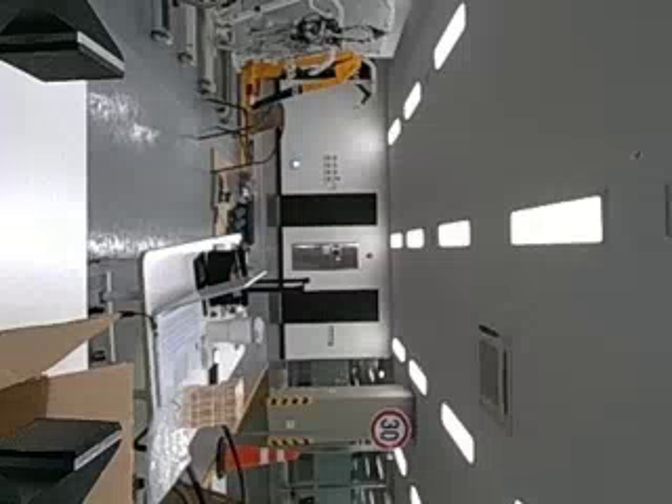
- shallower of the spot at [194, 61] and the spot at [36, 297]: The spot at [36, 297]
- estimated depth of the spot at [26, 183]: 51 centimeters
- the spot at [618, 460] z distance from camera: 245 centimeters
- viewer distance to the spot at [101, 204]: 241 centimeters
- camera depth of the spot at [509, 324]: 392 centimeters
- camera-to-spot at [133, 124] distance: 279 centimeters
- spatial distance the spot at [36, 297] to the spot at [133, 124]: 258 centimeters
